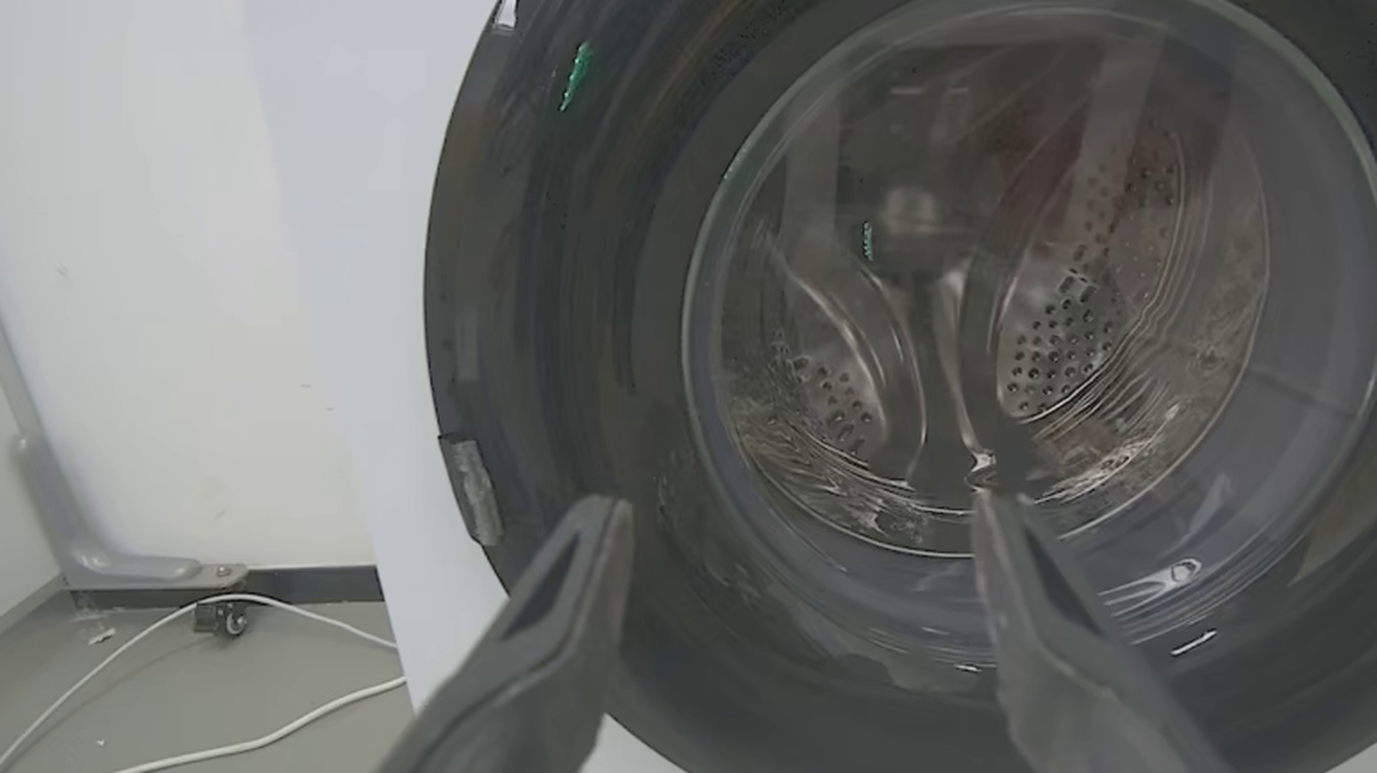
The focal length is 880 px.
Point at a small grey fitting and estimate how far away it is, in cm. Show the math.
Position in the image: (467, 491)
Opposite edges: (456, 439), (494, 547)
Size in the image = √((494 − 456)² + (547 − 439)²) = 114 px
Real size ≈ 4.7 cm
Distance from the camera = focal length × real size / size in the image = 880 × 4.7 / 114 = 36.3 cm
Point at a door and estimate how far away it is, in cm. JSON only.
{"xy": [1058, 293], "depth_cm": 41.8}
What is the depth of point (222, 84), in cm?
83.3
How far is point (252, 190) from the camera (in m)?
0.876
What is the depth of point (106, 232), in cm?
89.4
